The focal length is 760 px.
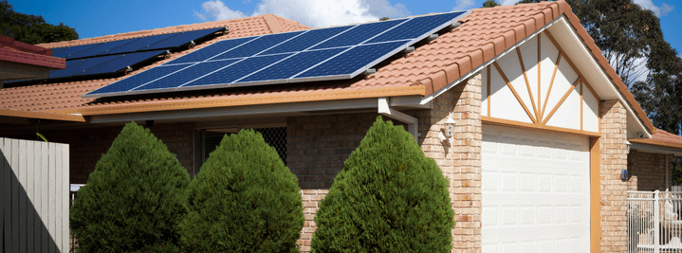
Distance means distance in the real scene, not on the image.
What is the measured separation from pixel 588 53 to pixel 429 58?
3.74 meters

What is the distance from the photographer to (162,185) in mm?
10858

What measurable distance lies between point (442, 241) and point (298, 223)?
2009 mm

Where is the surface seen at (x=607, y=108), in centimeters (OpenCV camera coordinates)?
(515, -35, 1447)

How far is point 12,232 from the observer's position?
988cm

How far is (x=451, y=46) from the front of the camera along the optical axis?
1157 centimetres

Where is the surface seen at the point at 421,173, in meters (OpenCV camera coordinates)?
(0.95, 0.56, 8.90)

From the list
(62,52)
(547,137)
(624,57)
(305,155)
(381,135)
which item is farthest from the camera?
(624,57)

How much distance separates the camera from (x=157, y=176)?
1082cm

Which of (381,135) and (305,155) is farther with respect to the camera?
(305,155)

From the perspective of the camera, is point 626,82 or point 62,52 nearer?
point 62,52

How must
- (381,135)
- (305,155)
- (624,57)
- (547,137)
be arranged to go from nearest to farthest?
(381,135), (305,155), (547,137), (624,57)

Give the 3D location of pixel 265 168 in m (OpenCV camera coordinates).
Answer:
(-0.97, 0.53, 9.85)

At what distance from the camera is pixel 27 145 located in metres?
10.1

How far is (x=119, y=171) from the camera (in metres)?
10.7

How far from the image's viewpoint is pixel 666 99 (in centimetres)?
4065

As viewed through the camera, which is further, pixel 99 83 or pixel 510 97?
pixel 99 83

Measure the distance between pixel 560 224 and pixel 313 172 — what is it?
16.5 ft

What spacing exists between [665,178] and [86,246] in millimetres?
16048

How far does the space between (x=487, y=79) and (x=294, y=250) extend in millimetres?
3911

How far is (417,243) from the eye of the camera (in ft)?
28.6

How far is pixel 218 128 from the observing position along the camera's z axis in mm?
12556

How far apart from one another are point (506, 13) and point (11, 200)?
8.03m
